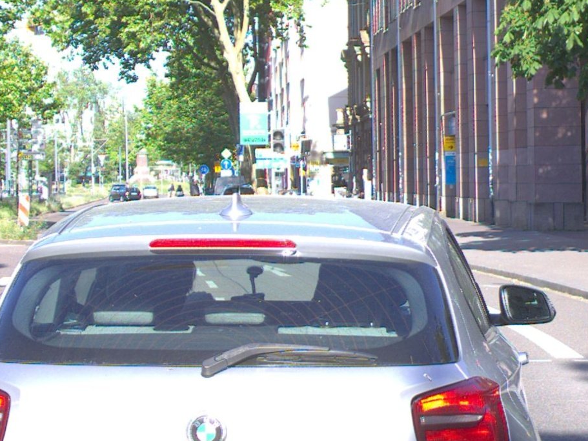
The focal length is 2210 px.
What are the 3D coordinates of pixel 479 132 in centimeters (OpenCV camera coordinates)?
(635, -300, 7536)

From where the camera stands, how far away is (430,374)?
18.6 ft

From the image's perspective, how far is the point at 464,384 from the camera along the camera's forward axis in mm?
5743

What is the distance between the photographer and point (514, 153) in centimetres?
6658

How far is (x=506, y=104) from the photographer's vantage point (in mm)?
71525

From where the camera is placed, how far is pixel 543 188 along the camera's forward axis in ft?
204

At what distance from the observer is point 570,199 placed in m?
58.5

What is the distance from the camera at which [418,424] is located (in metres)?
5.66

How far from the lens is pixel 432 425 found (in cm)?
575

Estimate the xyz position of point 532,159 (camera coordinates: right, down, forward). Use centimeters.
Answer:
(677, -174, 6258)

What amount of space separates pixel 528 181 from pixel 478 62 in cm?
1016

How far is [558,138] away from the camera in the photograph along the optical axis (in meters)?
58.5

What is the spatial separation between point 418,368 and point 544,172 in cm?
5703

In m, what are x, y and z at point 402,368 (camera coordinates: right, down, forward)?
(0.28, 0.37, 5.64)
